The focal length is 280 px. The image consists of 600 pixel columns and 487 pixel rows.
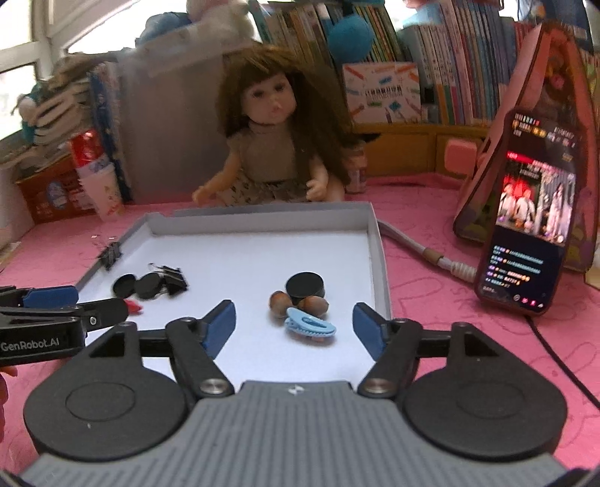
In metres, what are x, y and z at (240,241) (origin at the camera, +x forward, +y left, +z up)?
(0.323, 0.067, -0.003)

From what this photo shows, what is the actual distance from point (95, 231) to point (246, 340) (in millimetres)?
407

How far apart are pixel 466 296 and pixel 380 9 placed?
455mm

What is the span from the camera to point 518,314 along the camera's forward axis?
0.587ft

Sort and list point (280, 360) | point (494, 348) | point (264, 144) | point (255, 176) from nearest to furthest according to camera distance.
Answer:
point (494, 348) → point (280, 360) → point (264, 144) → point (255, 176)

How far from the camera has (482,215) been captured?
0.805 ft

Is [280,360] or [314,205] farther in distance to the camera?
[314,205]

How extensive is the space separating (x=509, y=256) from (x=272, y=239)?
0.803 ft

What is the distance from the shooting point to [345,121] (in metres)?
0.348

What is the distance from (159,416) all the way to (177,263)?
282 millimetres

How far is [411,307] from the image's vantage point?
214mm

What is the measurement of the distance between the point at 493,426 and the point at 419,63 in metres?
0.468

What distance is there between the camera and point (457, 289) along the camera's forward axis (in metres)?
0.220

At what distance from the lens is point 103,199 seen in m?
0.429

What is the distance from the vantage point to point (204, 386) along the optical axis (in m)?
0.056

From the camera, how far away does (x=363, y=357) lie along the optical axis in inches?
7.12

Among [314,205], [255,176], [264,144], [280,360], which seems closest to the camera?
[280,360]

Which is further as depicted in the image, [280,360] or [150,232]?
[150,232]

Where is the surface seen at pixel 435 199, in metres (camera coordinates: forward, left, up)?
(0.363, -0.198, 0.057)

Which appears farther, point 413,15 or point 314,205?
point 413,15

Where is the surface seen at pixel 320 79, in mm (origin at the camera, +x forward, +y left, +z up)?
(322, -30, 209)

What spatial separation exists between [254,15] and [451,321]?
1.718ft

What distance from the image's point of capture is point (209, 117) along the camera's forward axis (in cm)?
42.5
